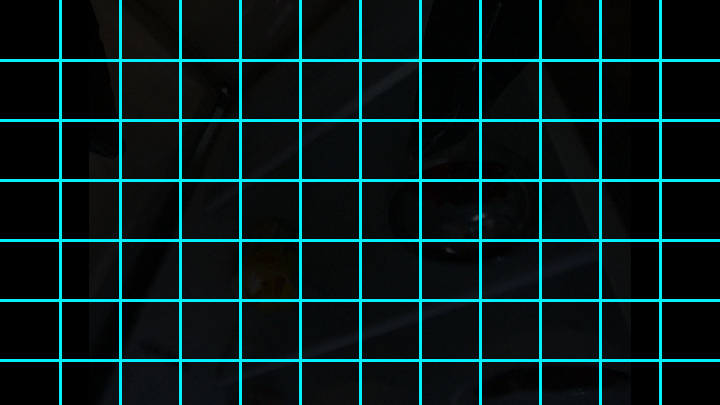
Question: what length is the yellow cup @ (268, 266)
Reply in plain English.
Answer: Looks like 11.3 cm.

